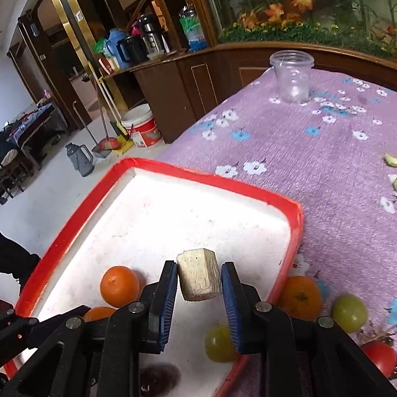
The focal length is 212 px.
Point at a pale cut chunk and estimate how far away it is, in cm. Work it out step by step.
Position in the image: (199, 279)
Endpoints: (195, 249), (204, 300)
Size in pixels = √((204 - 195)² + (300 - 249)²) = 52 px
Physical size ≈ 3.0 cm
Depth = focal length × physical size / size in pixels = 212 × 3.0 / 52 = 12.2 cm
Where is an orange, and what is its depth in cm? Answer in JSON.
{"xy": [300, 298], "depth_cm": 11.3}
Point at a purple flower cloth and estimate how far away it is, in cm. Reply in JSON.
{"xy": [346, 183], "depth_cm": 18.3}
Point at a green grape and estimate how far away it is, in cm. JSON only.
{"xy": [219, 344], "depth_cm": 11.5}
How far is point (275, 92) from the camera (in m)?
0.337
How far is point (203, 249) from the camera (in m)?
0.121
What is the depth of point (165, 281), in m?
0.099
